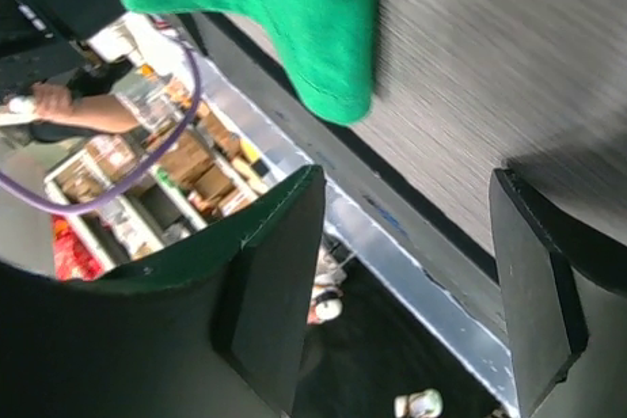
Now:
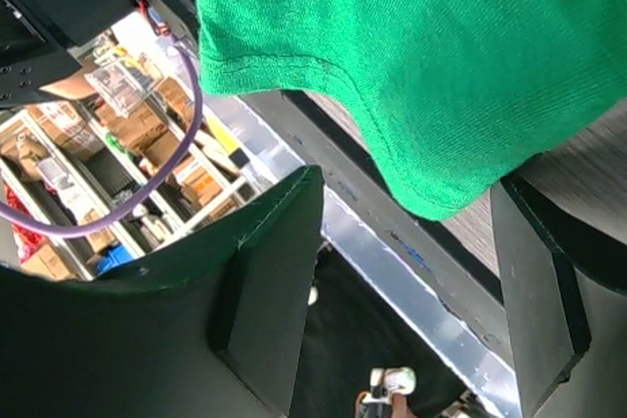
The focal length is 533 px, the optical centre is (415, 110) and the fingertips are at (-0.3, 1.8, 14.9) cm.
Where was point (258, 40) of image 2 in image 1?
out of view
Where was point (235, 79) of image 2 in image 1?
out of view
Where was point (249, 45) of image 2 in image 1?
out of view
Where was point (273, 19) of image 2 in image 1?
out of view
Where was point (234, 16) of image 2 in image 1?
out of view
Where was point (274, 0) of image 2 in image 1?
out of view
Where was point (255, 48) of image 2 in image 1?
out of view
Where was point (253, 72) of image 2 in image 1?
out of view
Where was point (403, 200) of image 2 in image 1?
[307, 100]
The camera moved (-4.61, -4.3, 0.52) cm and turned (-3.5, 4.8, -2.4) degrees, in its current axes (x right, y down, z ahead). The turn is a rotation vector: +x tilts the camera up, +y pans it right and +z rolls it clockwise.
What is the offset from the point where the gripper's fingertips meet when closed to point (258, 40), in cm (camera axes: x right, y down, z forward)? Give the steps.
Match in image 1: out of view, so can't triangulate
Depth ≈ 15.2 cm
Right of the camera = (x − centre x) × depth ÷ focal length = (258 − 415) × 15.2 ÷ 533 = -4.5 cm
Down from the camera = (y − centre y) × depth ÷ focal length = (40 − 110) × 15.2 ÷ 533 = -2.0 cm
Offset = (right, down, depth) − fingertips = (-4.5, -2.0, 15.2) − (-0.3, 1.8, 14.9) = (-4.2, -3.8, 0.3) cm
Between the fingers? no
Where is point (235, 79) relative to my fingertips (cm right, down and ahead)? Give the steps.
Match in image 1: out of view, so can't triangulate
Depth ≈ 16.4 cm
Right of the camera = (x − centre x) × depth ÷ focal length = (235 − 415) × 16.4 ÷ 533 = -5.5 cm
Down from the camera = (y − centre y) × depth ÷ focal length = (79 − 110) × 16.4 ÷ 533 = -1.0 cm
Offset = (right, down, depth) − fingertips = (-5.5, -1.0, 16.4) − (-0.3, 1.8, 14.9) = (-5.2, -2.8, 1.5) cm
Between the fingers? no
